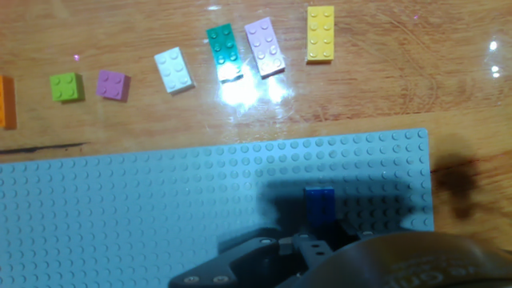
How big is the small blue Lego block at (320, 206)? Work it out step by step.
Real size ≈ 2.2 cm
Edges: (318, 187), (322, 223)
Apparent size = √((322 − 318)² + (223 − 187)²) = 36 px
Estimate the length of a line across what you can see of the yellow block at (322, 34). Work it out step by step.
Real size ≈ 1.6 cm
Edges: (307, 34), (334, 34)
Apparent size = 334 − 307 = 27 px
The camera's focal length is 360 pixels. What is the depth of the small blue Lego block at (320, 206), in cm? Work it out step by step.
Distance = focal length × real size ÷ apparent size = 360 × 2.2 ÷ 36 = 22.0 cm
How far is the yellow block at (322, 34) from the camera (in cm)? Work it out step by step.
Distance = focal length × real size ÷ apparent size = 360 × 1.6 ÷ 27 = 21.3 cm
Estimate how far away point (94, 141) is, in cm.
23.7
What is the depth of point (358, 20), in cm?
23.2
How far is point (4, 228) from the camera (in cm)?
23.5
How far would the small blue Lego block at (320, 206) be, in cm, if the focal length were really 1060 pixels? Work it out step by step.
Distance = focal length × real size ÷ apparent size = 1060 × 2.2 ÷ 36 = 64.8 cm
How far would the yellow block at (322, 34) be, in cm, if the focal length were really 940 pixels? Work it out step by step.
Distance = focal length × real size ÷ apparent size = 940 × 1.6 ÷ 27 = 55.7 cm
